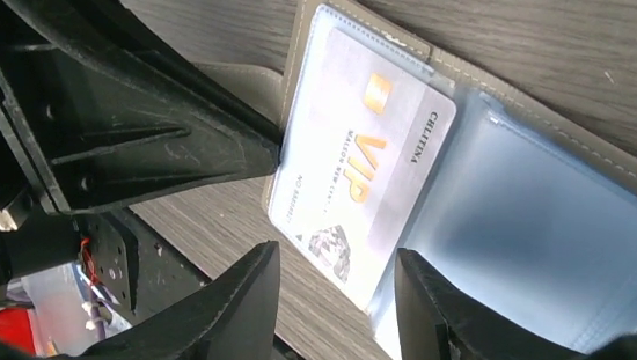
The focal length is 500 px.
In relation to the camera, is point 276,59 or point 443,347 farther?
point 276,59

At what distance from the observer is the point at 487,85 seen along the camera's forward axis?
13.9 cm

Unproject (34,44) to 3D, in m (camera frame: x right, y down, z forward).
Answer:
(-0.089, -0.042, 0.163)

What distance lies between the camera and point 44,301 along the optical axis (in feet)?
2.095

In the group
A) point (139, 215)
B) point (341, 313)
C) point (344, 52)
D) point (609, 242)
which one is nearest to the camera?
point (609, 242)

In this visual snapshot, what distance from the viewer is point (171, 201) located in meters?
0.309

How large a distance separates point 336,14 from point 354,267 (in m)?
0.089

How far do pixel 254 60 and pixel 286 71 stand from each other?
0.071ft

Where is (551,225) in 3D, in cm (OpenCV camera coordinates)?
(6.0, 1.2, 12.4)

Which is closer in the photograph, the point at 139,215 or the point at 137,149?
the point at 137,149

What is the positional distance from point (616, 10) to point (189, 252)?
0.258 meters

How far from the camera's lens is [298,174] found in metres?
0.192

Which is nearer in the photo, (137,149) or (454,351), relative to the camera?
(454,351)

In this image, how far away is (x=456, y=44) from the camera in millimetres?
145

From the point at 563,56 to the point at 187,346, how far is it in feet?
0.361

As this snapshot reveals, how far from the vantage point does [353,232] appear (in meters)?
0.179

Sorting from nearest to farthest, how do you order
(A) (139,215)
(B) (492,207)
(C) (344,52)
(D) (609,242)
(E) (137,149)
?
(D) (609,242) → (B) (492,207) → (C) (344,52) → (E) (137,149) → (A) (139,215)

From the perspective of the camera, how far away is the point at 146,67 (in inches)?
6.92

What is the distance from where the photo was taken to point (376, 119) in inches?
6.31

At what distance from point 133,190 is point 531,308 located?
14.7 cm

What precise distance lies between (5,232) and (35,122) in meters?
0.253

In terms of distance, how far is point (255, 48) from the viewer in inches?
8.46

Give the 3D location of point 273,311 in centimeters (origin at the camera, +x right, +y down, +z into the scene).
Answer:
(-1.2, 3.7, 13.8)
